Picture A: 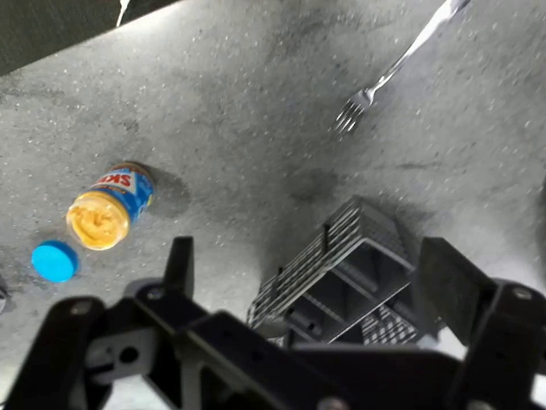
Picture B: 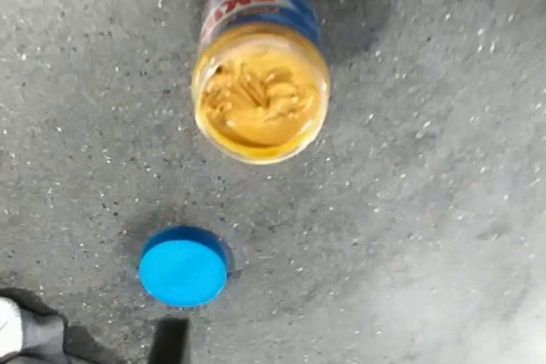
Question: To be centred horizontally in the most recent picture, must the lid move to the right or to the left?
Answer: Right.

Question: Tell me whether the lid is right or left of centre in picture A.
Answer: Left.

